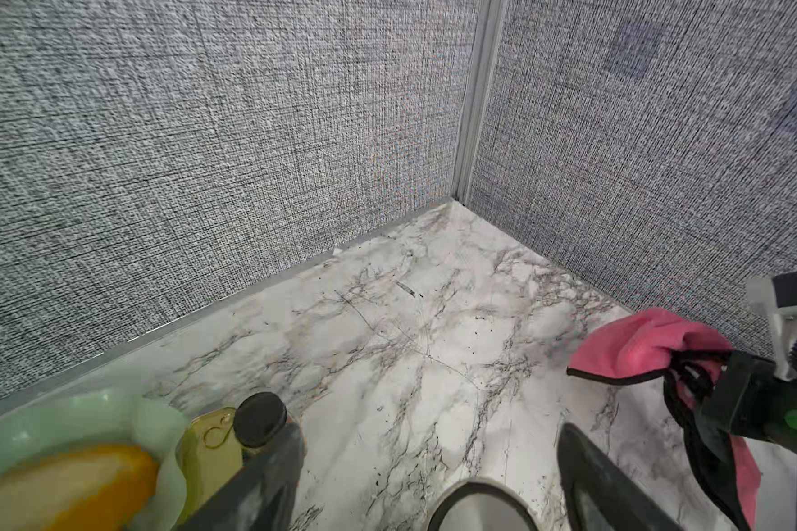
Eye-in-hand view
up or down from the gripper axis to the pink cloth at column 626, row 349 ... down
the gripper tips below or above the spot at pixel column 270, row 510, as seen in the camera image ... above
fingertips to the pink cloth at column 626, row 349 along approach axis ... 0.21 metres
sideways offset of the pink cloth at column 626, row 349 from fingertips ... right 0.24 metres
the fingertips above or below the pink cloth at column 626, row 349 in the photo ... below
